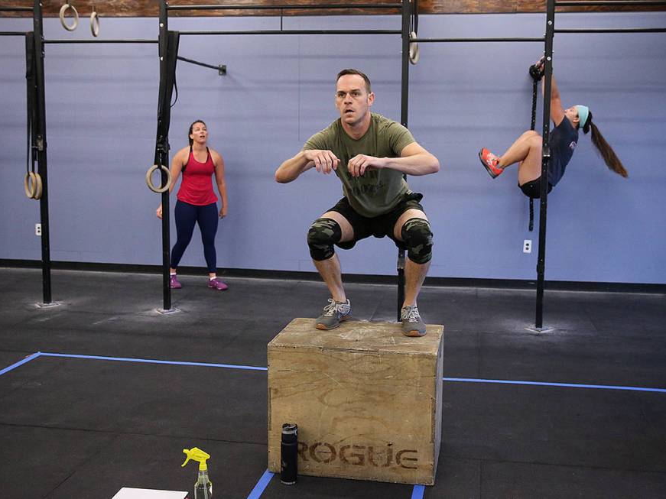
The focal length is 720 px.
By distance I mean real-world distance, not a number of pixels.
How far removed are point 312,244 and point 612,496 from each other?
143 centimetres

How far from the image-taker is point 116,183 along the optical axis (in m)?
6.52

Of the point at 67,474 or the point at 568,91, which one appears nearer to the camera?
the point at 67,474

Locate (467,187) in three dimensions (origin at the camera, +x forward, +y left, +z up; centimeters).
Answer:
(600, -112, 52)

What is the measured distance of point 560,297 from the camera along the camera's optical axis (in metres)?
5.67

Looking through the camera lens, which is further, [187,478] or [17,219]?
[17,219]

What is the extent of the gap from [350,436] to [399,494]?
25 cm

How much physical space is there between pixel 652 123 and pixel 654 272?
1203 millimetres

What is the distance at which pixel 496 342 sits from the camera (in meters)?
4.33

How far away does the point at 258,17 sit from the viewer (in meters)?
6.17

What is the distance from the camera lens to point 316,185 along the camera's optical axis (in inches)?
245

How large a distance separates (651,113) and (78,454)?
197 inches

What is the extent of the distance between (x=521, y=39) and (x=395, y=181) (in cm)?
187

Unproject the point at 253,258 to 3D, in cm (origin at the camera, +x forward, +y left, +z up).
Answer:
(639, 70, -8)

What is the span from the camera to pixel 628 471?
2.54 metres

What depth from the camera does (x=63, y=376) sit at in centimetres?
361

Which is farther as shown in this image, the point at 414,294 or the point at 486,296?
the point at 486,296

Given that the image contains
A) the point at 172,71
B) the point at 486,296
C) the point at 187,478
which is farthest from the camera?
the point at 486,296

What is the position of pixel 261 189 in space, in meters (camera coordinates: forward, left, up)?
(6.31, 0.62, 0.52)

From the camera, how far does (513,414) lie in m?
3.12

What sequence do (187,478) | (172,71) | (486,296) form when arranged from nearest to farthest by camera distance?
1. (187,478)
2. (172,71)
3. (486,296)

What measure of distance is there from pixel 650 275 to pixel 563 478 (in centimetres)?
387

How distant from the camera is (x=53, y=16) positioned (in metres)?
6.43
